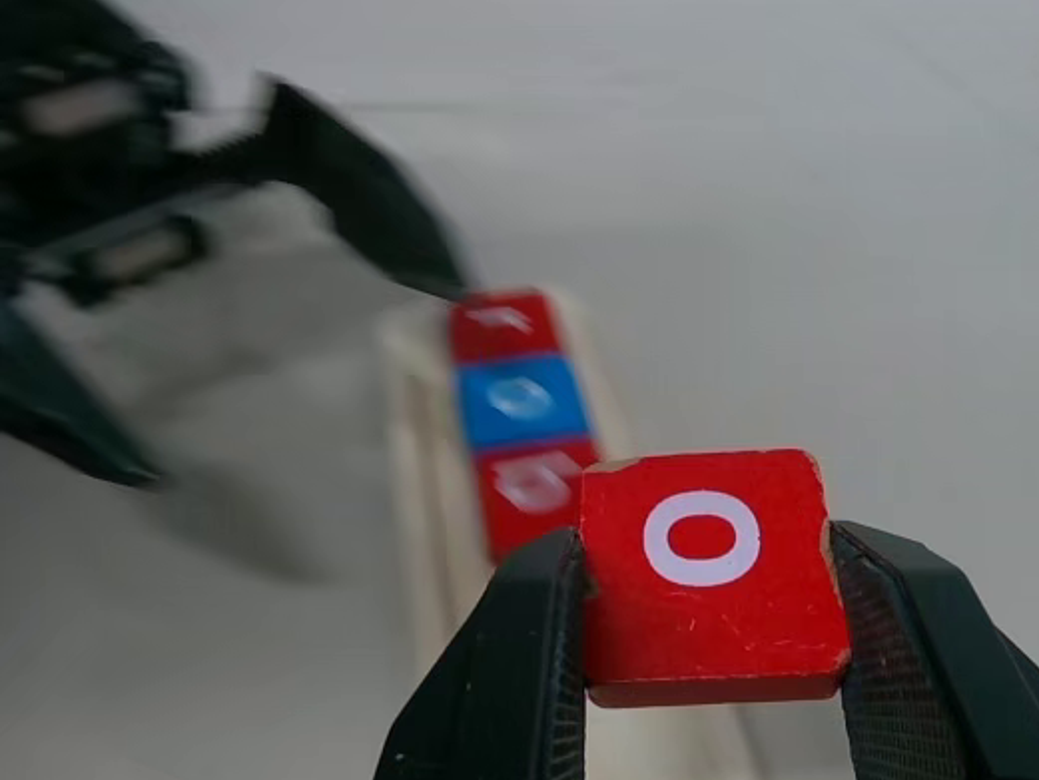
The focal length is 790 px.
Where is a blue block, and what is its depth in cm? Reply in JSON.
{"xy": [525, 399], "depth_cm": 21.2}
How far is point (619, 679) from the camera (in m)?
0.09
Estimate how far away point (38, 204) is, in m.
0.18
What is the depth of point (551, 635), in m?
0.07
